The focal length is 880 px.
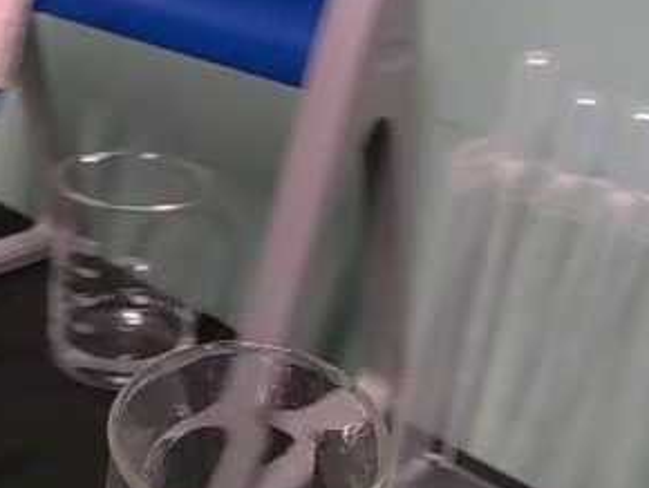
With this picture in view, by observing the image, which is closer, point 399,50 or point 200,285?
point 399,50

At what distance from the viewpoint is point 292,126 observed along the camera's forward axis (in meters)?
0.528

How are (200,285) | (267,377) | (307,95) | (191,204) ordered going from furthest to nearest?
(200,285) → (191,204) → (307,95) → (267,377)

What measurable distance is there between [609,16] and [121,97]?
336 mm

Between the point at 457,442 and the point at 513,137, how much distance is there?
0.197m

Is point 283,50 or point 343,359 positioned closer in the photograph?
point 283,50

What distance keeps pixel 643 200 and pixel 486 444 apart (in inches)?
7.40

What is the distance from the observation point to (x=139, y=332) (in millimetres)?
504

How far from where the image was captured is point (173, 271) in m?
0.495

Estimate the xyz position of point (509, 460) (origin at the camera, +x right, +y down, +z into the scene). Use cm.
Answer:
(9.6, 11.4, 49.5)

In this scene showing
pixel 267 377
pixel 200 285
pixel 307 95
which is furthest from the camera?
pixel 200 285

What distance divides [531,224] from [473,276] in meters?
0.042

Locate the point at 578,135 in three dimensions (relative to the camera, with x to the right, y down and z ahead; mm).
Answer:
(102, -45, 374)

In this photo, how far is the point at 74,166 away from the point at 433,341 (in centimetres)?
23.1

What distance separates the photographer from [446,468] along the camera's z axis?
482 millimetres

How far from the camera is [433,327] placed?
0.422m

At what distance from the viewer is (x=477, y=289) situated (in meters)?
0.424

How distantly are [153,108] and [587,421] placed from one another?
0.332 m

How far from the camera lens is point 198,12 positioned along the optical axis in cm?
40.7

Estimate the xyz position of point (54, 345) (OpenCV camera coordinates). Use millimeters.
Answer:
(-159, 61, 509)

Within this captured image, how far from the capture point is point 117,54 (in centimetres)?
59.7

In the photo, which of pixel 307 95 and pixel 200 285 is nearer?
pixel 307 95

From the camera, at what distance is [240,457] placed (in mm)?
168
